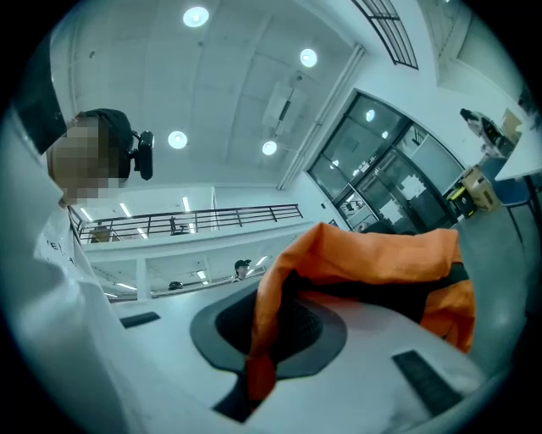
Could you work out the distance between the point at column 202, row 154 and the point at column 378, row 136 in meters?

6.30

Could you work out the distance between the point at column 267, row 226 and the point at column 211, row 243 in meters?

1.76

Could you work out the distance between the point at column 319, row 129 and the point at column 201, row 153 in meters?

4.67

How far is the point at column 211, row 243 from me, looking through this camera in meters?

3.15

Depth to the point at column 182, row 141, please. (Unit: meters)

2.98

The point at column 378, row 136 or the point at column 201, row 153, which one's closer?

point at column 378, row 136

